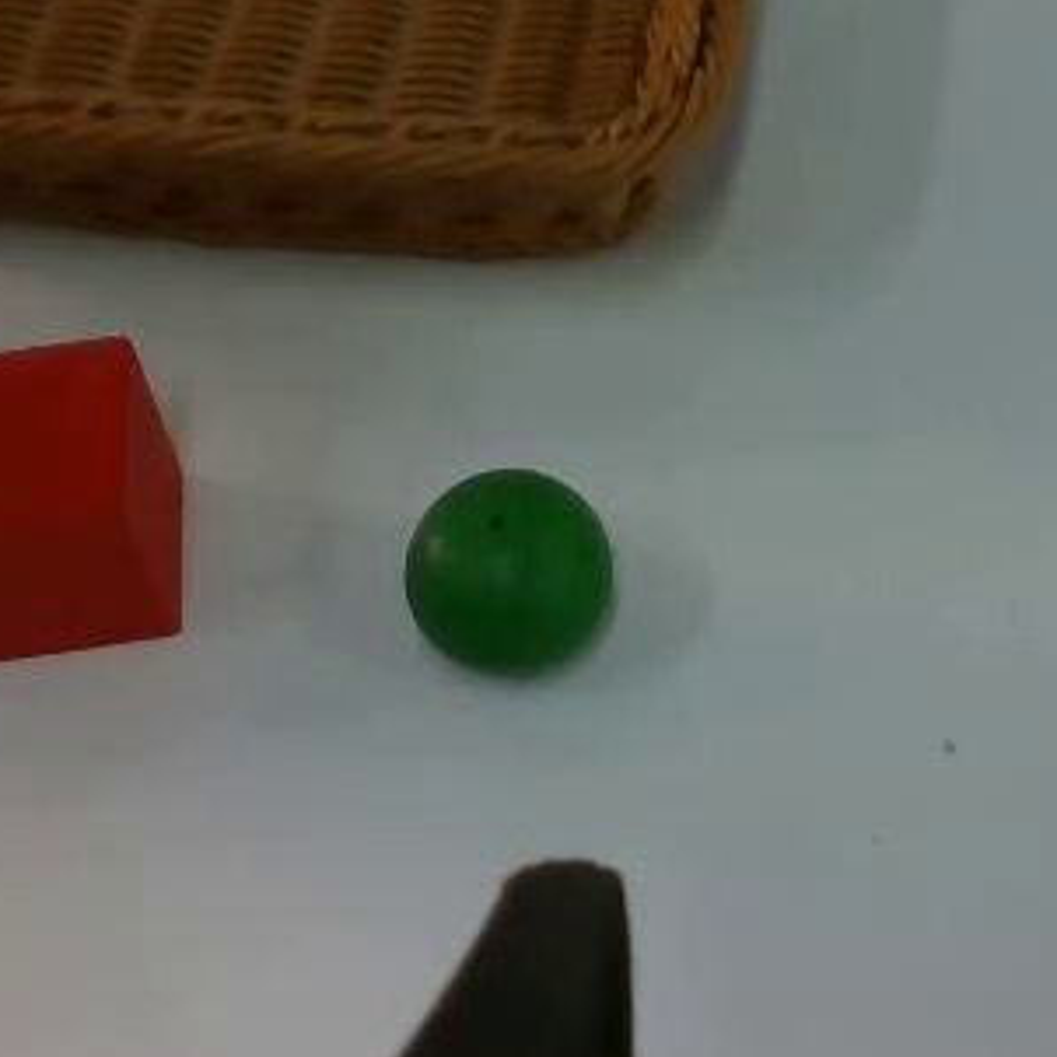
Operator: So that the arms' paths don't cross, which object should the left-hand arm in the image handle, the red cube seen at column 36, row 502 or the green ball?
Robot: the red cube
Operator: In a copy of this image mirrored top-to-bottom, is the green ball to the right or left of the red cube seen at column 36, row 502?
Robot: right
